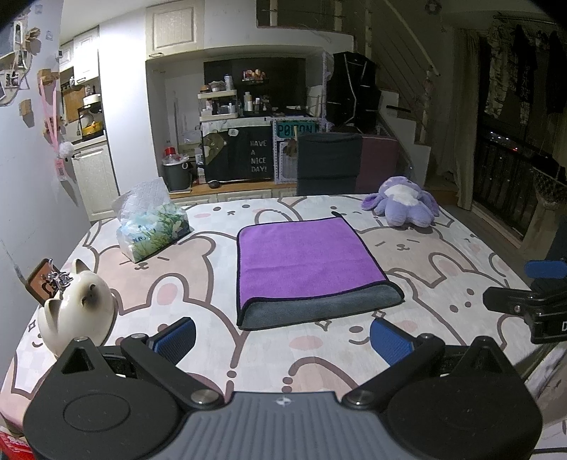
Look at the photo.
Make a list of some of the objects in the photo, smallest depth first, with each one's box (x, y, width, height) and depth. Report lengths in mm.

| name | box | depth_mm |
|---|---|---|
| white ceramic animal figurine | [38, 259, 77, 98] | 341 |
| tissue pack | [113, 178, 77, 85] | 562 |
| purple towel | [237, 217, 149, 93] | 566 |
| purple plush toy | [361, 176, 78, 52] | 682 |
| black chair | [297, 133, 66, 63] | 1400 |
| hanging clothes | [326, 52, 55, 81] | 1844 |
| white wooden cabinet | [72, 142, 47, 80] | 1914 |
| black trash can | [162, 159, 30, 32] | 2175 |
| white wooden cabinet | [217, 189, 55, 13] | 2343 |
| beige curtain | [436, 29, 43, 180] | 2517 |

